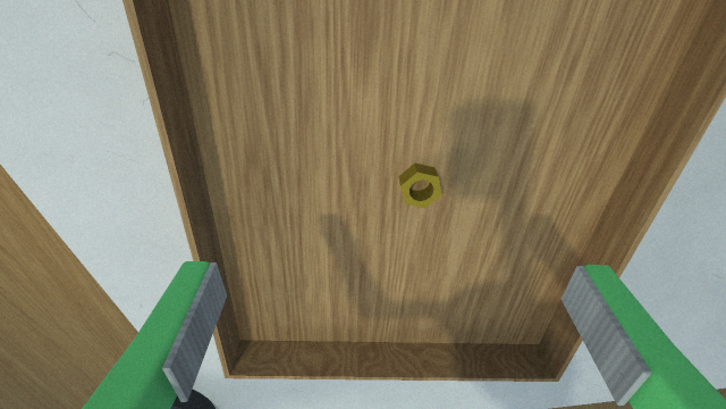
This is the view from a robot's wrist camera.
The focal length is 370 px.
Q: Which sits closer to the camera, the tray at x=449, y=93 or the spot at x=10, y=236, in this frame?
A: The tray at x=449, y=93
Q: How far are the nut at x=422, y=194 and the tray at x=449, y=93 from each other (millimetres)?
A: 53 millimetres
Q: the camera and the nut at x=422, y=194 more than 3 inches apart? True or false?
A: True
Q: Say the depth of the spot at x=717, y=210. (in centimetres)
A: 21.6 centimetres
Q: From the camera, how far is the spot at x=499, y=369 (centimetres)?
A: 25.8 centimetres
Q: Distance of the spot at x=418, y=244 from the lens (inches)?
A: 8.7 inches
